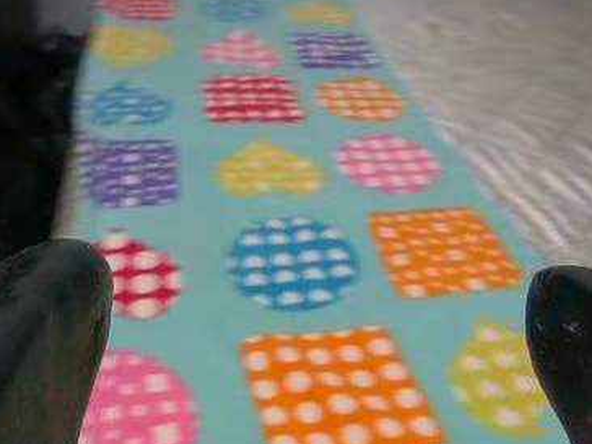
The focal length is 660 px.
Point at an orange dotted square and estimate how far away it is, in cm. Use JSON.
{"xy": [339, 399], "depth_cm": 53.0}
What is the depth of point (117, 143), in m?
0.82
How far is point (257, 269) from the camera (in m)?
0.66
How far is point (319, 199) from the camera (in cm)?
75.9
